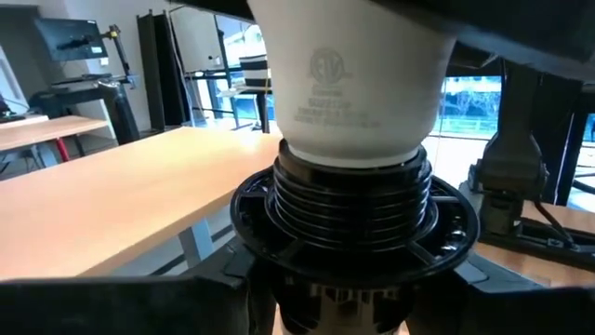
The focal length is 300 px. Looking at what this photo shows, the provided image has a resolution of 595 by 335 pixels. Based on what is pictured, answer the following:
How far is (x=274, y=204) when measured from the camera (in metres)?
0.08

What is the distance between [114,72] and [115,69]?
0.03 m

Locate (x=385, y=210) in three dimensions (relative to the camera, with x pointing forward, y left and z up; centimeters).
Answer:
(6.8, -1.9, -0.9)

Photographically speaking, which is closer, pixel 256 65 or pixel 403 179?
pixel 403 179

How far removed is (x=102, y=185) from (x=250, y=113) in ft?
10.02

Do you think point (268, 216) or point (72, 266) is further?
point (72, 266)

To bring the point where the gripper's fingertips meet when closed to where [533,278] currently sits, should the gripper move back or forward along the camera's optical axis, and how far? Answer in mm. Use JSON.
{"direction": "forward", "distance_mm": 315}

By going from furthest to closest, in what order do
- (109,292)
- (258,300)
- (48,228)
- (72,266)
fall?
(48,228) > (72,266) > (258,300) > (109,292)

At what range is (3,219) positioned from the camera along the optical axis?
0.60 m

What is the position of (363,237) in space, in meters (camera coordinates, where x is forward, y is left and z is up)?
(0.069, -0.014, -0.015)

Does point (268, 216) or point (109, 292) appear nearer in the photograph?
point (109, 292)

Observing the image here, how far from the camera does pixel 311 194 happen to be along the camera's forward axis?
70 millimetres

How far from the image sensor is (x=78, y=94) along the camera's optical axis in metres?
2.39

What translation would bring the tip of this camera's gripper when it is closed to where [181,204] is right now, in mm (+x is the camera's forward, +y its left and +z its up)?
(480, 243, -47)

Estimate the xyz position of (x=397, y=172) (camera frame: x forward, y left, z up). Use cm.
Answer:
(6.8, -2.2, 0.0)

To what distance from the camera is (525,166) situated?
17.03 inches

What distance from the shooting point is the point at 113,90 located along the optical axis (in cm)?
189.8

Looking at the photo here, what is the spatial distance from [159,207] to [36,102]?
8.594 ft

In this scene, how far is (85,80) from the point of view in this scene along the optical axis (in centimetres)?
258.4

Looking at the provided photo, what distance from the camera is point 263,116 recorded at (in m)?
2.85

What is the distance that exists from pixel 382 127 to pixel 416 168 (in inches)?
0.56

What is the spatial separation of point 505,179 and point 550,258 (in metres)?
0.14

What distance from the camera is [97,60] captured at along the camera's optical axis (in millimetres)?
2759

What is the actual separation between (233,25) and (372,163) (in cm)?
435.7

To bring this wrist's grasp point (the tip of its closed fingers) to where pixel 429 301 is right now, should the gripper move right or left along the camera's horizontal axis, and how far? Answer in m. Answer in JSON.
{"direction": "right", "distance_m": 0.019}

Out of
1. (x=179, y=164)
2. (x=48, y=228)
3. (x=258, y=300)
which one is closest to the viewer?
(x=258, y=300)

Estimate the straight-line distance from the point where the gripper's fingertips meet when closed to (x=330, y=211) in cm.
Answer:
4.2
